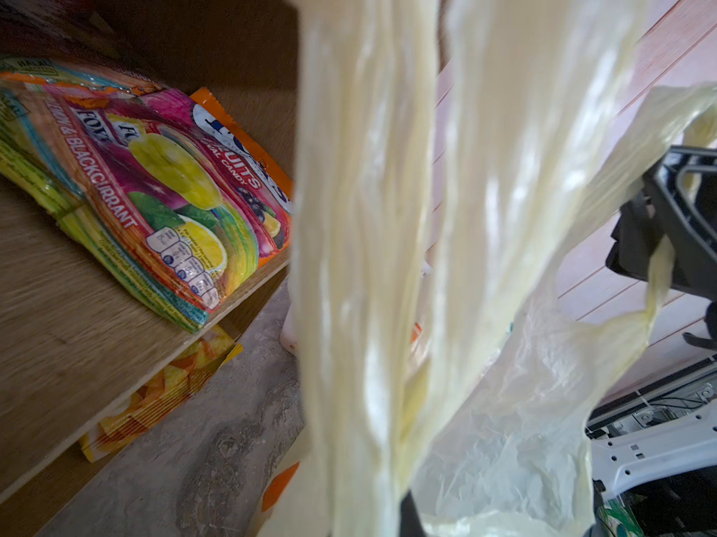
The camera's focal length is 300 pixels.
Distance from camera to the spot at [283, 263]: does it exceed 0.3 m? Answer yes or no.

no

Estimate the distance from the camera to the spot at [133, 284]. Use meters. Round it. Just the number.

0.14

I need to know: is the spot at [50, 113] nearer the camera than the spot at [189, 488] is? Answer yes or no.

yes

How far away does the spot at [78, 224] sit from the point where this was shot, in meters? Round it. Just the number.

0.14

